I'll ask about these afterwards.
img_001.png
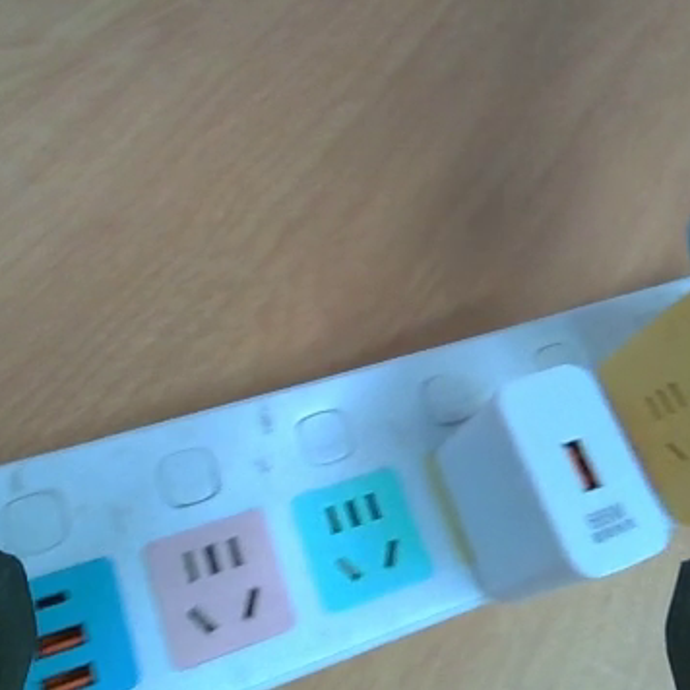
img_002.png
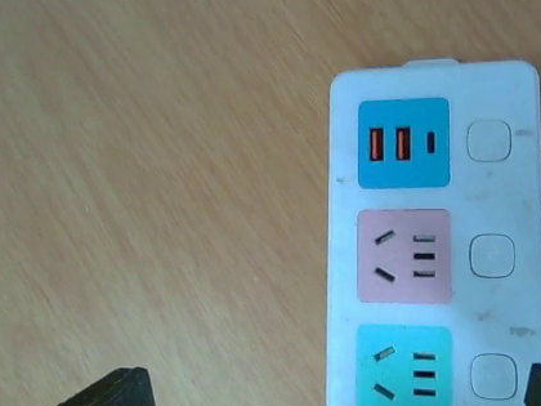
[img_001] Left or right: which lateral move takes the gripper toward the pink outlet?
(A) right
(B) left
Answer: B
